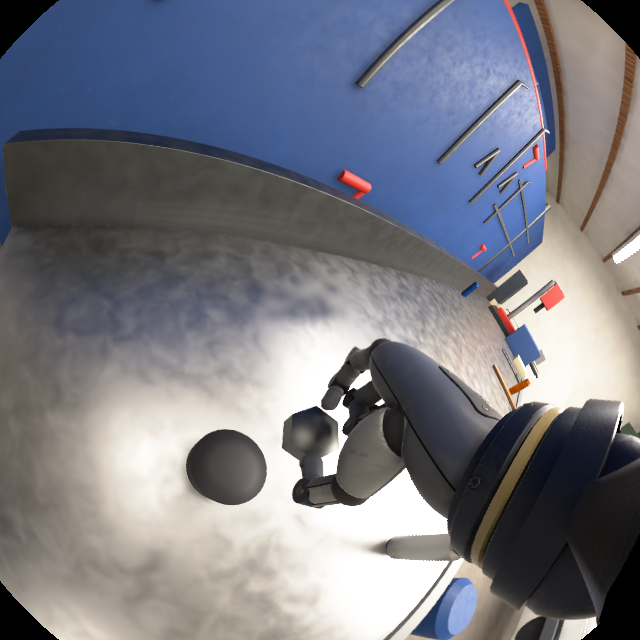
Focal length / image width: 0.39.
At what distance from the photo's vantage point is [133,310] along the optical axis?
1.243 feet

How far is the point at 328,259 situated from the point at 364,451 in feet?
2.768

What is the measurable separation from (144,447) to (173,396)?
0.102 metres

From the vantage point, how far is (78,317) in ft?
0.975

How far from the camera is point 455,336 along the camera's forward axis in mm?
1247

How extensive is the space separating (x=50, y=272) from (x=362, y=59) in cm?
104.2

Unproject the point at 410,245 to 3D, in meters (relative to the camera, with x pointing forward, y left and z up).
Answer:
(1.080, -0.424, 0.349)

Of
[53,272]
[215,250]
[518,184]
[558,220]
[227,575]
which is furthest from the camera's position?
[558,220]

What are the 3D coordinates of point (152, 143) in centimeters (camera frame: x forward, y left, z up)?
(33.6, 34.3, 36.2)

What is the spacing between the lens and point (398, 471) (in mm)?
87

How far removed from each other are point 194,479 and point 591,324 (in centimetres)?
593.4

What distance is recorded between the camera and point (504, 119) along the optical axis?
31.03 inches

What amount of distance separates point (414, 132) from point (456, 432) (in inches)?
47.45

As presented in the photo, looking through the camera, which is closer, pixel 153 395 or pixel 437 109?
pixel 153 395

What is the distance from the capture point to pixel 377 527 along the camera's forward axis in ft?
1.288

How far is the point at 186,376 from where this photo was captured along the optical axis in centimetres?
38.3

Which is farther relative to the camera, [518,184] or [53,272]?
[518,184]

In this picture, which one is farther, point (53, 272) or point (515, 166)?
point (515, 166)

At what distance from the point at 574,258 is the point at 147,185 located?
6012 millimetres

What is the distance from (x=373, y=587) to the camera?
289mm

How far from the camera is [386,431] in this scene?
88mm

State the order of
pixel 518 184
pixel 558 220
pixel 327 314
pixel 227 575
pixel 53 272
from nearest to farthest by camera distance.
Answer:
pixel 227 575 → pixel 53 272 → pixel 327 314 → pixel 518 184 → pixel 558 220

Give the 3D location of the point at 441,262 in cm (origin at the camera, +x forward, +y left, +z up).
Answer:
(138.5, -75.0, 35.5)
